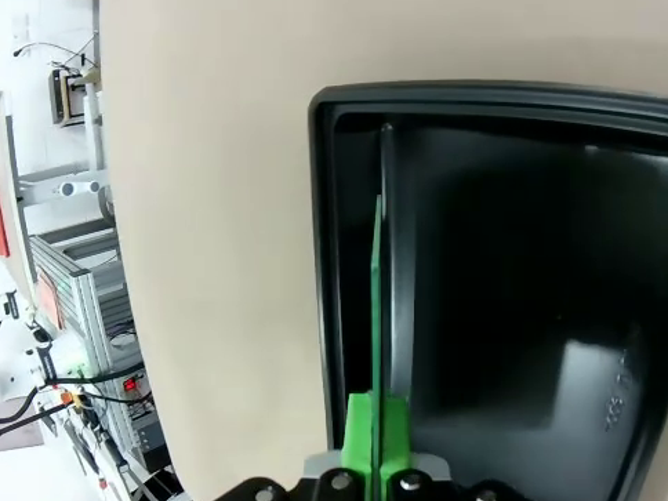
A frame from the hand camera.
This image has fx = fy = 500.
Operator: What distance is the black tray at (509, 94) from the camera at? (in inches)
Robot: 4.8 in
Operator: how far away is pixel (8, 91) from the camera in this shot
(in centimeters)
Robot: 229.5 cm
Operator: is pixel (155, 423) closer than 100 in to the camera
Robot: yes
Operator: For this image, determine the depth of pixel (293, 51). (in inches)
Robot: 8.8 in
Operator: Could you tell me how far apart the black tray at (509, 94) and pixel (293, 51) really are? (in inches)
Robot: 5.2 in
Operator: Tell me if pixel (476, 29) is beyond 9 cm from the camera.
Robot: yes
